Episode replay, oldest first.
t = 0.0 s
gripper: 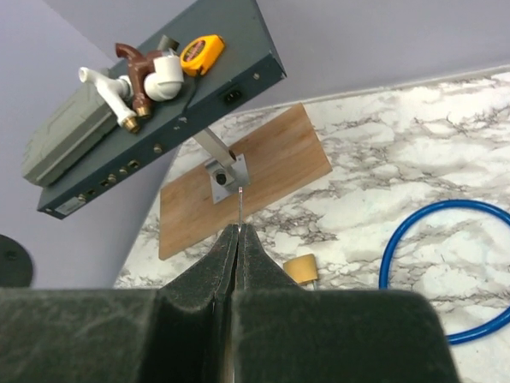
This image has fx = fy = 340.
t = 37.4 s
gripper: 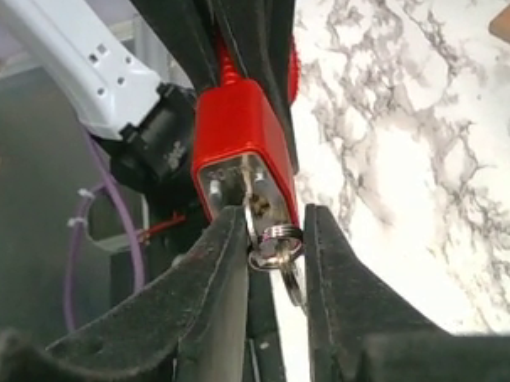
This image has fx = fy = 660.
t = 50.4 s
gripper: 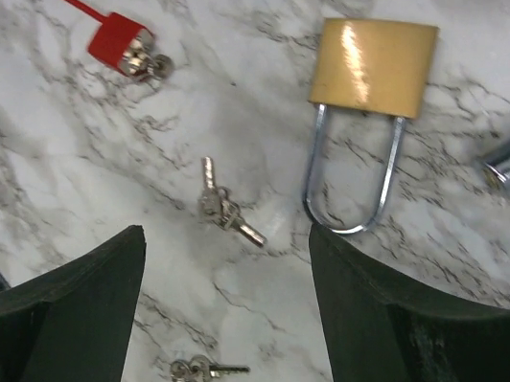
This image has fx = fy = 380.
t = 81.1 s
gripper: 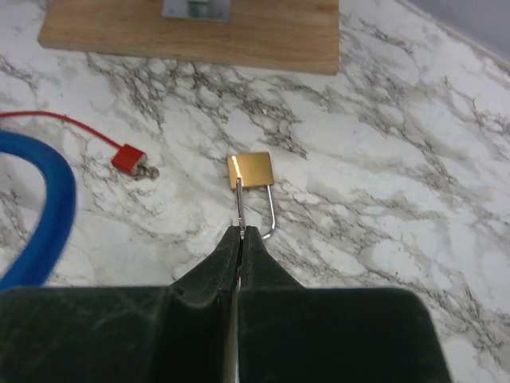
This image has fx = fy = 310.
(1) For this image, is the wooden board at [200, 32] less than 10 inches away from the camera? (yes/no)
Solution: no
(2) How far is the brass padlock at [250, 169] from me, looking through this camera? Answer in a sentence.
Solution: The range from the camera to the brass padlock at [250, 169] is 16.0 inches.
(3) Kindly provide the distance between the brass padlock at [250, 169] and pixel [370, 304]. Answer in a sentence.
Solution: Between the brass padlock at [250, 169] and pixel [370, 304], the distance is 14.8 inches.
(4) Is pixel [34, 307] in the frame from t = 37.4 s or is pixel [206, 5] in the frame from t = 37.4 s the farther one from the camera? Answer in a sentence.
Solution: Of pixel [34, 307] in the frame from t = 37.4 s and pixel [206, 5] in the frame from t = 37.4 s, the one farther from the camera is pixel [34, 307] in the frame from t = 37.4 s.
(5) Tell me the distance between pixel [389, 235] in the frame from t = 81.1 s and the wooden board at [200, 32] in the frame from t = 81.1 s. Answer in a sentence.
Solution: The distance of pixel [389, 235] in the frame from t = 81.1 s from the wooden board at [200, 32] in the frame from t = 81.1 s is about 15.6 inches.
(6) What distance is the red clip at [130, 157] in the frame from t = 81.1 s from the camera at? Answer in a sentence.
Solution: In camera coordinates, the red clip at [130, 157] in the frame from t = 81.1 s has a depth of 15.7 inches.
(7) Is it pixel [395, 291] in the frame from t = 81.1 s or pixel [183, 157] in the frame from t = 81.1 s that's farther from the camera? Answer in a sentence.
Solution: Of pixel [395, 291] in the frame from t = 81.1 s and pixel [183, 157] in the frame from t = 81.1 s, the camera is farther from pixel [183, 157] in the frame from t = 81.1 s.
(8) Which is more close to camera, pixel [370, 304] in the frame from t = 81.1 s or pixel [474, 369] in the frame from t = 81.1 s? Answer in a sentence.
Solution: The nearer to the camera, of pixel [370, 304] in the frame from t = 81.1 s and pixel [474, 369] in the frame from t = 81.1 s, is pixel [370, 304] in the frame from t = 81.1 s.
